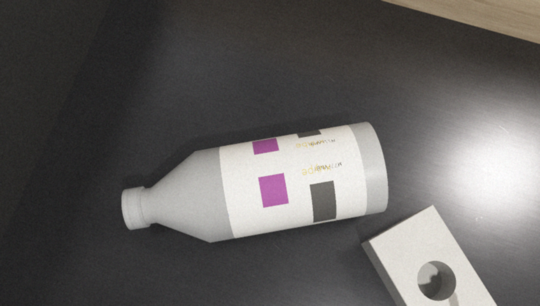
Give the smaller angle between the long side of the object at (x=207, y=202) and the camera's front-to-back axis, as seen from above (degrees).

83°

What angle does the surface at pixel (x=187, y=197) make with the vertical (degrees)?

59°

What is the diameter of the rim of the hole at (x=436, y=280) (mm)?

27 millimeters

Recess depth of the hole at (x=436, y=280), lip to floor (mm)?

30 millimeters

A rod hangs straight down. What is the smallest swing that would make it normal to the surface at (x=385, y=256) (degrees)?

0°

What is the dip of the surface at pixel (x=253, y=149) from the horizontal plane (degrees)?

41°

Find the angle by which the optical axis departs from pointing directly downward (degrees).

15°

